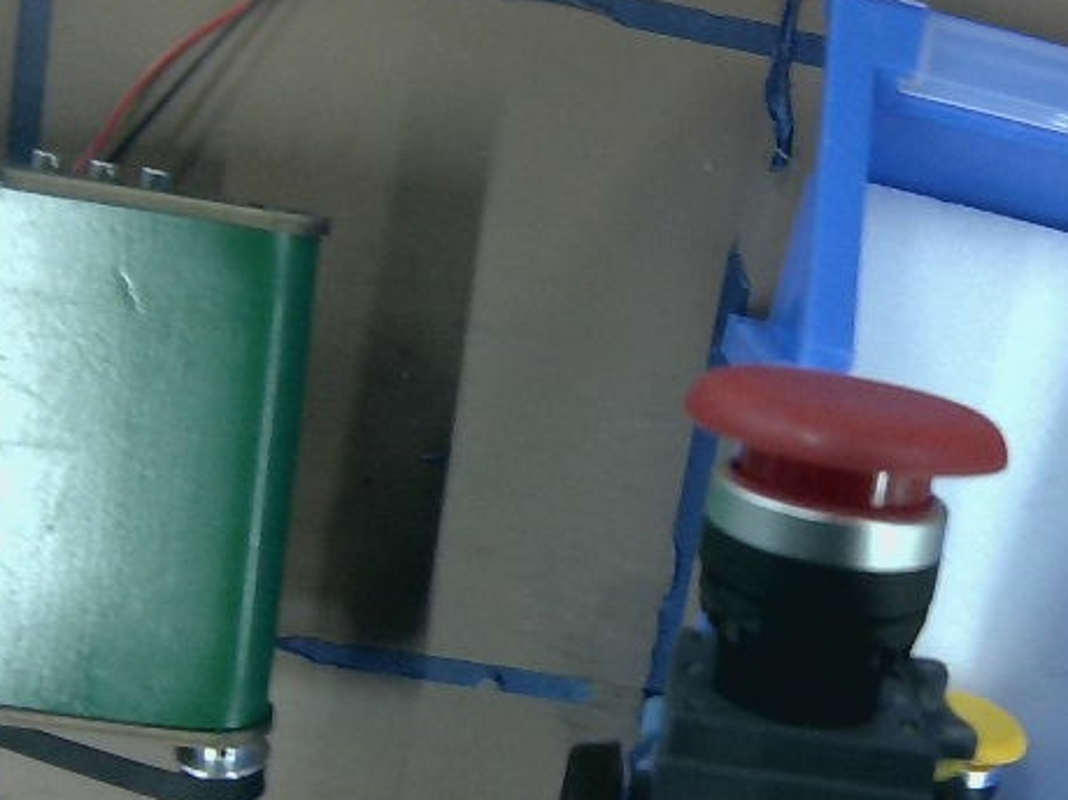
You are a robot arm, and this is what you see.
the red-capped button major axis length: 0.040 meters.
camera depth of the red-capped button: 0.133 meters.
